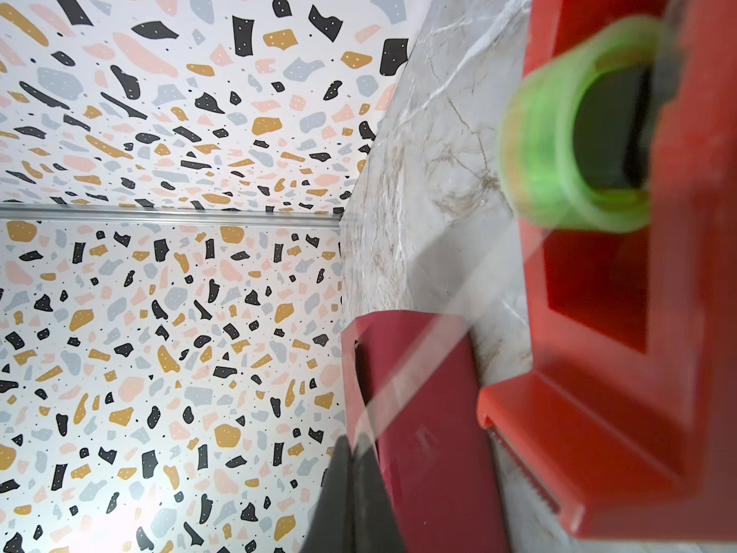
What's the range from the camera to the surface at (545, 173)?
A. 7.2 centimeters
B. 3.5 centimeters
A. 7.2 centimeters

Tell me the distance between the camera and the surface at (494, 354).
A. 102.1 centimeters
B. 46.5 centimeters
C. 21.2 centimeters
C. 21.2 centimeters

Checking: how far is the surface at (31, 345) from my camera right now?
A. 71.7 centimeters
B. 22.9 centimeters
C. 13.0 centimeters
D. 40.6 centimeters
A. 71.7 centimeters

Pick the nearer of the surface at (465, 363) and the surface at (296, 493).
A. the surface at (465, 363)
B. the surface at (296, 493)
A. the surface at (465, 363)

